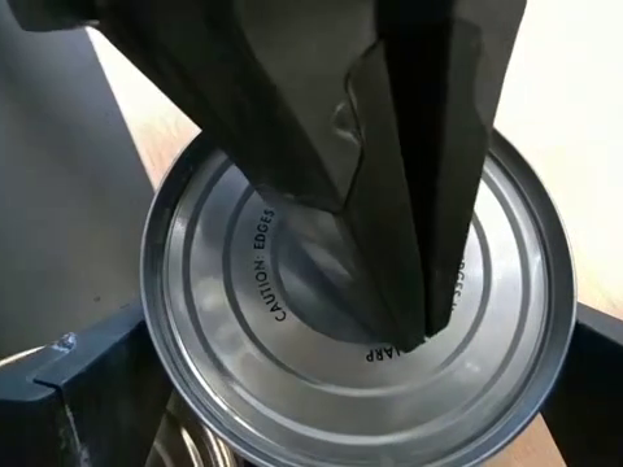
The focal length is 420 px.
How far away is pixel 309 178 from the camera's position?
0.05 m

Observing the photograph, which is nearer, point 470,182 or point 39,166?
point 470,182

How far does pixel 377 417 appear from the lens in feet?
0.24

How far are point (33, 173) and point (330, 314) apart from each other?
0.463 ft

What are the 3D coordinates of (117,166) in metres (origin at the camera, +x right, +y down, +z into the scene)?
(-0.074, -0.026, 0.161)

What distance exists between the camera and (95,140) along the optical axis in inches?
6.51

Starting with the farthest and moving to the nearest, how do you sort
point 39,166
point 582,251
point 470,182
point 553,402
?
1. point 39,166
2. point 582,251
3. point 553,402
4. point 470,182

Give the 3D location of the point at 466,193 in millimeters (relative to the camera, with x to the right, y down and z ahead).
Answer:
(23, -6, 62)

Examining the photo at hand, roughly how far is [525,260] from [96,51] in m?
0.19

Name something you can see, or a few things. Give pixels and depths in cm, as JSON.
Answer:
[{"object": "silver-lidded tin", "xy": [357, 306], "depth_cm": 7.4}]

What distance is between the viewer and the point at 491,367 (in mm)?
75

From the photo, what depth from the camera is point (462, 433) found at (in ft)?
0.23

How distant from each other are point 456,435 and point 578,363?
0.03 m

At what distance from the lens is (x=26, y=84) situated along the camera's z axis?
0.569 ft

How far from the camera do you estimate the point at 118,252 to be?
148 millimetres

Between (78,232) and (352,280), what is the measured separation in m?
0.12

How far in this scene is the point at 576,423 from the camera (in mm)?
79

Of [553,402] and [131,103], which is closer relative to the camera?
[553,402]
